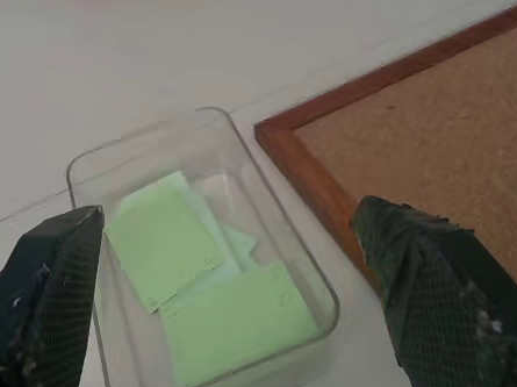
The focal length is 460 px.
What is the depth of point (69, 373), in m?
0.077
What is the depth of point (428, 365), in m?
0.078
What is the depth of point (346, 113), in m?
0.311
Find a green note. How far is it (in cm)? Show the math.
Pixel: (253, 316)
Endpoints: (170, 347), (299, 295)
Size in the image = sqrt((299 - 170)^2 + (347 - 295)^2) = 139 px
Actual size: about 7.0 cm
Depth = focal length * actual size / size in the image = 460 * 7.0 / 139 = 23.2 cm
